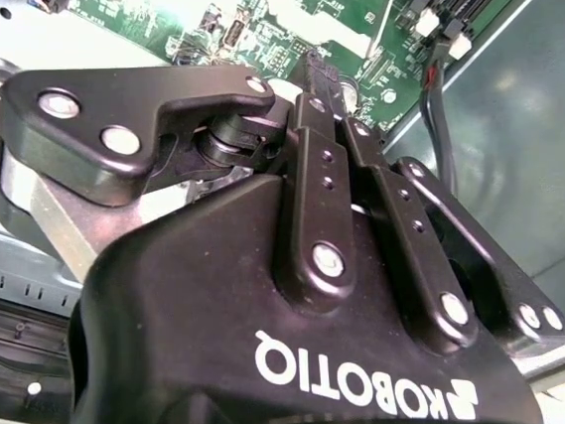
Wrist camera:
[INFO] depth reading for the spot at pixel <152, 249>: 6 cm
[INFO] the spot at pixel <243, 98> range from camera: 10 cm
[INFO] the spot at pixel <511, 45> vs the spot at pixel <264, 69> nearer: The spot at pixel <511, 45>
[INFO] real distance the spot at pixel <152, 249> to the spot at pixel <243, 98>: 5 cm
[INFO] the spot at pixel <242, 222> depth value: 7 cm
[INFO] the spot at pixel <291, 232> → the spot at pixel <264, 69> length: 16 cm
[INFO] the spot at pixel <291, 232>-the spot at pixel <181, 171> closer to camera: The spot at pixel <291, 232>
